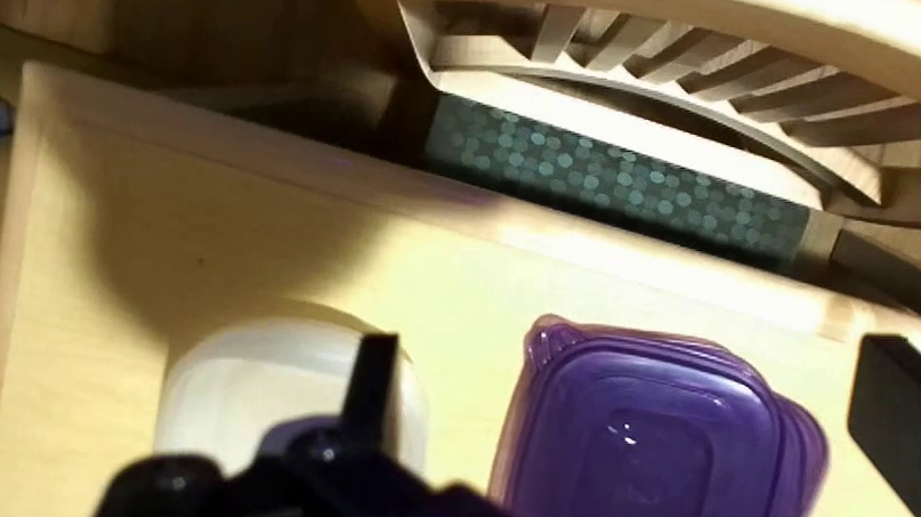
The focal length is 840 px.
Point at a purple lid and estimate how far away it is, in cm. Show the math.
Position in the image: (644, 417)
Edge pixels: (505, 423), (824, 473)
Apparent size = sqrt((824 - 505)**2 + (473 - 423)**2) = 323 px
Physical size ~ 20.8 cm
Depth = focal length * physical size / apparent size = 840 * 20.8 / 323 = 54.1 cm
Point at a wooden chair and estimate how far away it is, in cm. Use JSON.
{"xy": [758, 7], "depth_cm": 38.5}
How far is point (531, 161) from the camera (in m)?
0.81
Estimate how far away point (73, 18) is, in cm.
117.9
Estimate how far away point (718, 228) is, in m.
0.82
